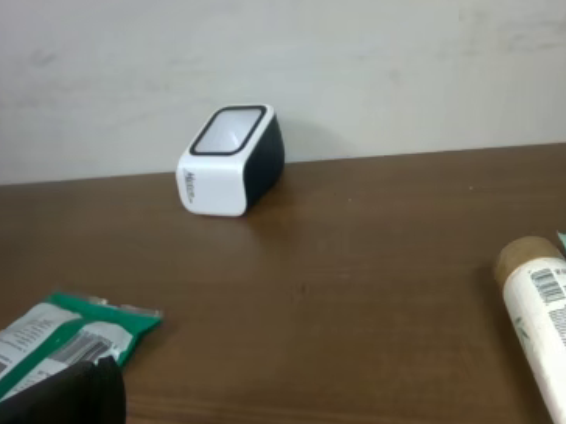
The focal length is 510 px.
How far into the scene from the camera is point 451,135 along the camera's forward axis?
0.594 meters

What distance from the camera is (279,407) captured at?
0.319 meters

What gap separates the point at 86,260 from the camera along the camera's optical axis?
1.821 feet

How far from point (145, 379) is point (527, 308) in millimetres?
265

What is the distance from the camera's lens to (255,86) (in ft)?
2.090

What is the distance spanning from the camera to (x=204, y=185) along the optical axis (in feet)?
1.857

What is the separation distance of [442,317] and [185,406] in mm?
184

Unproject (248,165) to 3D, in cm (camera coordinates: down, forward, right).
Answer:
(-5.0, 55.0, -3.5)

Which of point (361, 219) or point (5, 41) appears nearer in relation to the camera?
point (361, 219)

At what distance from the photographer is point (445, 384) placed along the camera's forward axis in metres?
0.301

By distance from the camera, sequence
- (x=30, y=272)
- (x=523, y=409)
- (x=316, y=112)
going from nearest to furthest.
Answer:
(x=523, y=409) → (x=30, y=272) → (x=316, y=112)

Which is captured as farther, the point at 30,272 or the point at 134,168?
the point at 134,168

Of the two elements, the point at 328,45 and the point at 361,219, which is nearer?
the point at 361,219

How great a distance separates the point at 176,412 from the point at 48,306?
0.187 metres

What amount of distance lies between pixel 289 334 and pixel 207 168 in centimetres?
24.1

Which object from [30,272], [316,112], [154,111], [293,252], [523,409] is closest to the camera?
[523,409]

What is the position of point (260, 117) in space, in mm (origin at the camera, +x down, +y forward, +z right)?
(-110, 591, -24)

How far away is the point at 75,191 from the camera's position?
74.3 cm

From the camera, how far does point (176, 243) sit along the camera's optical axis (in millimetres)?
545

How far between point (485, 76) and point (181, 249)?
385 millimetres

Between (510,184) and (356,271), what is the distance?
205 mm

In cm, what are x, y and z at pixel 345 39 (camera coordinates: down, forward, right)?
(-20.0, 57.7, 7.4)

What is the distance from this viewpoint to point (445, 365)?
31.4 centimetres
